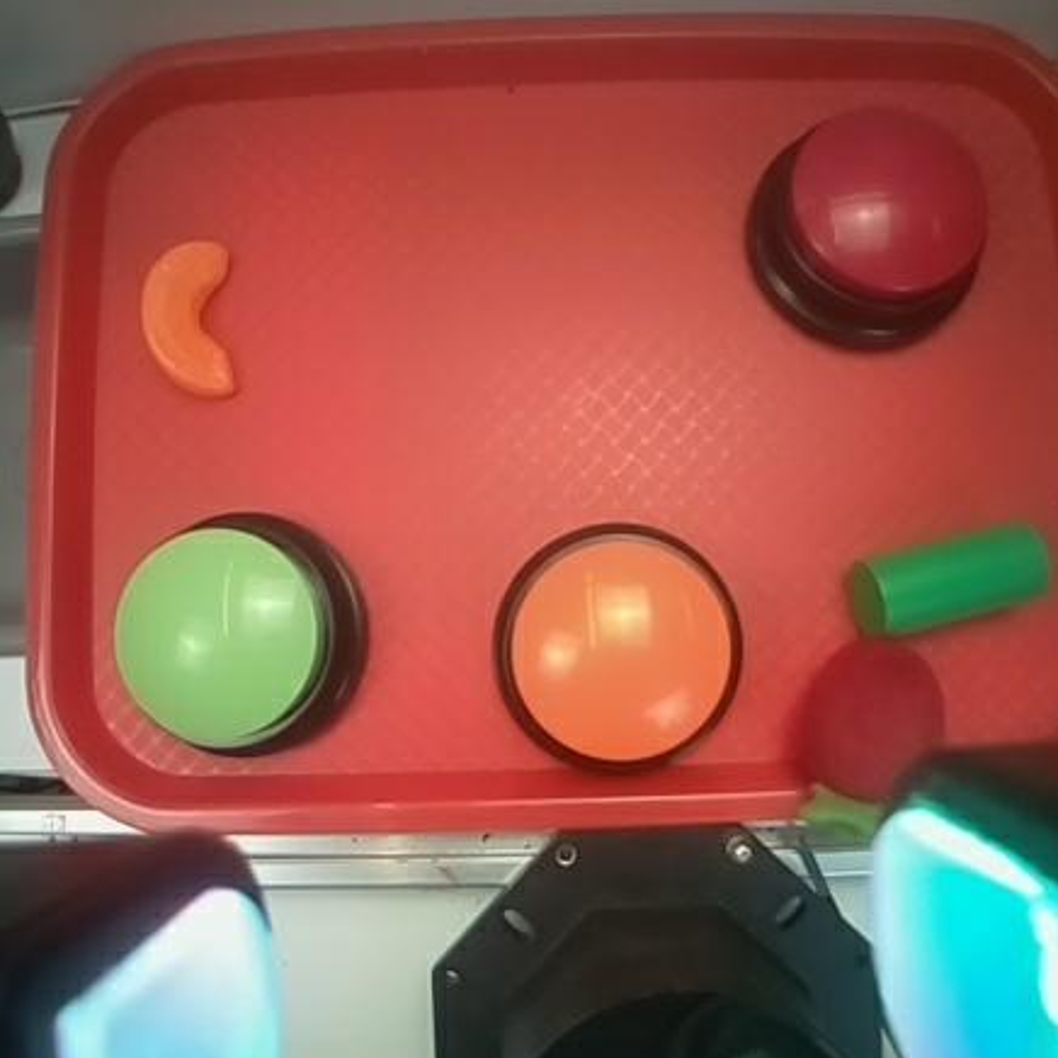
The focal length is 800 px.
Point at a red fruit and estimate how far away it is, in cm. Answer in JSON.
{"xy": [872, 714], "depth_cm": 26.6}
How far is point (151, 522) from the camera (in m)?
0.316
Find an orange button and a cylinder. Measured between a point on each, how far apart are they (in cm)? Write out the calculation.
Orange button: at (619, 649), depth ≈ 27.5 cm
Cylinder: at (952, 578), depth ≈ 28.1 cm
Gap in the image plane ≈ 12.1 cm
Depth gap = 28.1 − 27.5 = 0.6 cm
Total distance = √(gap in the image plane² + depth gap²) = √(12.1² + 0.6²) = 12.1 cm
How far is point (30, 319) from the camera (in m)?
0.331
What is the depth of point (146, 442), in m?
0.318
